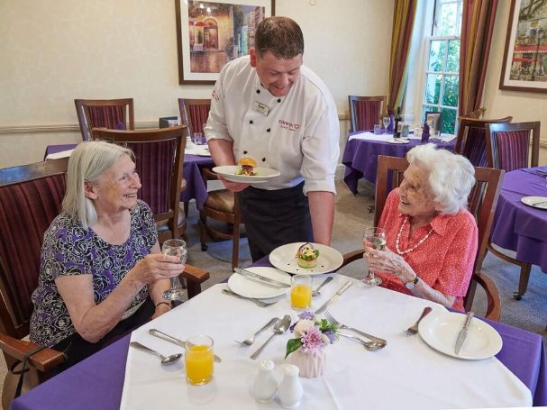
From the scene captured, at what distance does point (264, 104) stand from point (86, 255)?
93 cm

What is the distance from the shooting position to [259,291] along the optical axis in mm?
1342

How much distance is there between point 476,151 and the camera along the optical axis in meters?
3.55

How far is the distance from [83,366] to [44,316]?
0.49 metres

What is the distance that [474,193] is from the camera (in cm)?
179

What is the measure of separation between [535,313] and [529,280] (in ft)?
1.54

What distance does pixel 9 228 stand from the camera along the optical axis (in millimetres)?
1438

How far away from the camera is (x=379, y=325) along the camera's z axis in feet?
3.88

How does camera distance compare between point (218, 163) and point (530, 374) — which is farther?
point (218, 163)

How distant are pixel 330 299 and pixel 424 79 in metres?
4.97

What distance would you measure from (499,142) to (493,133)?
0.09m

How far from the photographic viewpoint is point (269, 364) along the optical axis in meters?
0.91

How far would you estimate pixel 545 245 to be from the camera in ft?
6.57

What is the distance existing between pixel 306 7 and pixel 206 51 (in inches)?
52.7

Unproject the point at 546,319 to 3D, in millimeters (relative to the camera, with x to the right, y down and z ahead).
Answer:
(1614, 676, 2611)

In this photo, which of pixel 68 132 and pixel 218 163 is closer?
pixel 218 163

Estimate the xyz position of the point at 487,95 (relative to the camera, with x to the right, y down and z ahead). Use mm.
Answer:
(2202, -1119, 4535)

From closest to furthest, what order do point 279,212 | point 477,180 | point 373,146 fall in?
point 477,180
point 279,212
point 373,146

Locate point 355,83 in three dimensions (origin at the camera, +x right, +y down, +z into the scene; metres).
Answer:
(1.04, -1.55, 5.62)

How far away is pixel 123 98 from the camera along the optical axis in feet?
14.3

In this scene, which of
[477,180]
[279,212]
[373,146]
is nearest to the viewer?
[477,180]

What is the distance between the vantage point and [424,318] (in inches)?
46.9

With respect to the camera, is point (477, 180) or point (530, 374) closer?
point (530, 374)
